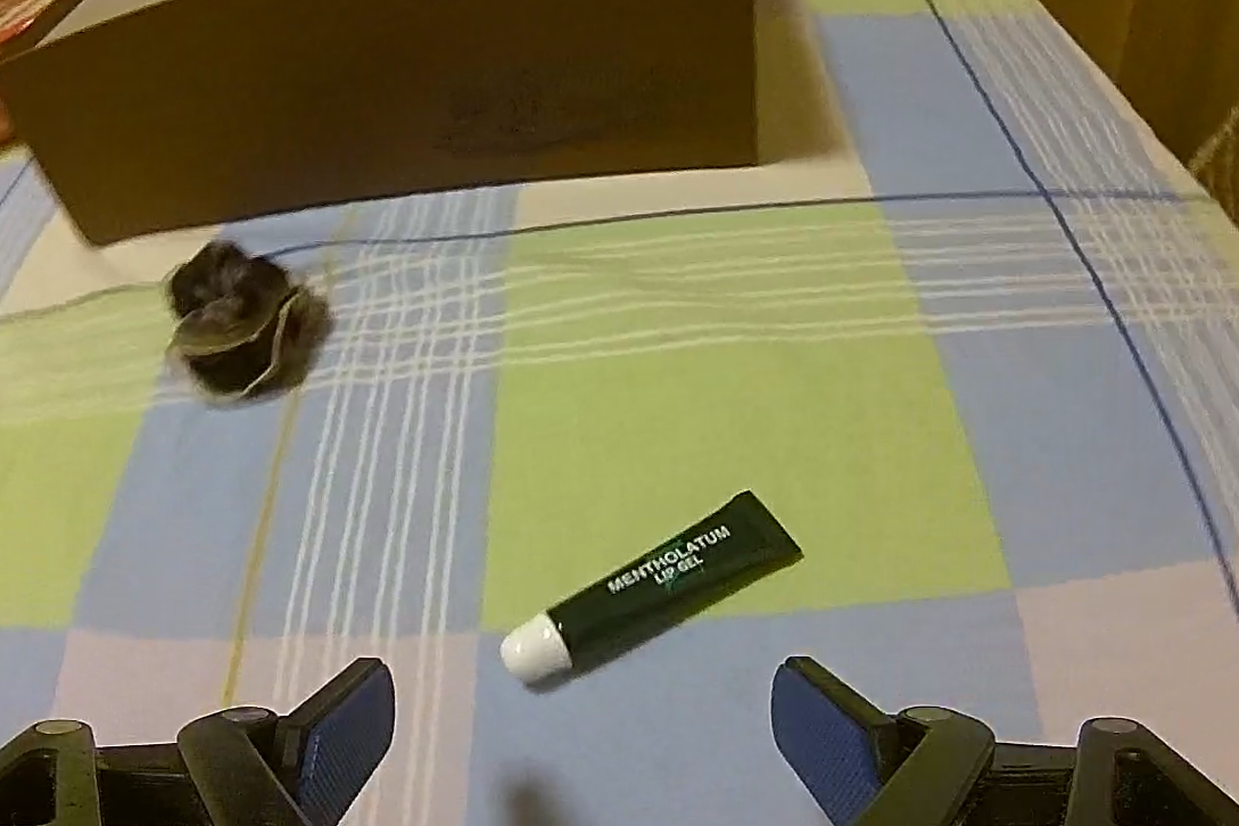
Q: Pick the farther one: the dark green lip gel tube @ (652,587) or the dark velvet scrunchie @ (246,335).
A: the dark velvet scrunchie
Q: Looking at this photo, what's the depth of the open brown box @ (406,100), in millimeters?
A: about 314 millimeters
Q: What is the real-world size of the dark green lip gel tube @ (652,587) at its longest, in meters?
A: about 0.082 meters
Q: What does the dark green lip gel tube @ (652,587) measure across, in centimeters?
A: about 2.1 centimeters
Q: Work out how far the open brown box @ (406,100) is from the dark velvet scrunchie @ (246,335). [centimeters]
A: about 11.7 centimeters
